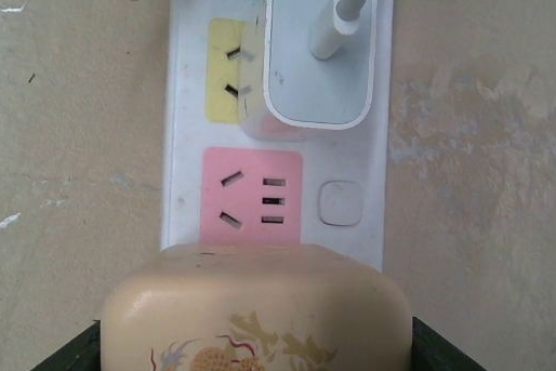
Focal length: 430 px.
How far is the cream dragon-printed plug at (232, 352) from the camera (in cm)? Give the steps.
Physical span ≈ 5.8 cm
Opposite edges: (102, 352), (410, 352)
Apparent span = 410 − 102 = 308 px
Depth = focal length × physical span ÷ apparent span = 430 × 5.8 ÷ 308 = 8.1 cm
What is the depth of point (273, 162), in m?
0.191
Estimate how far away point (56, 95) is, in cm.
16.8
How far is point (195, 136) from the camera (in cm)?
18.1
